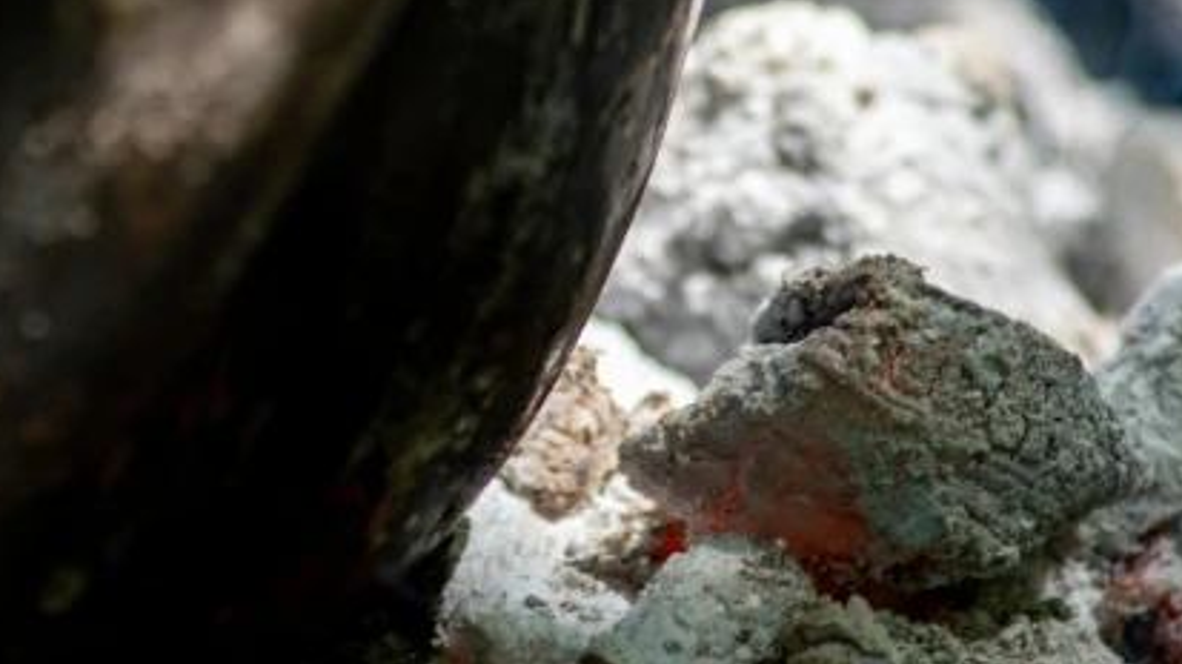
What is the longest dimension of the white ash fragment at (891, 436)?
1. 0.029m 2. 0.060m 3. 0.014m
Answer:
2
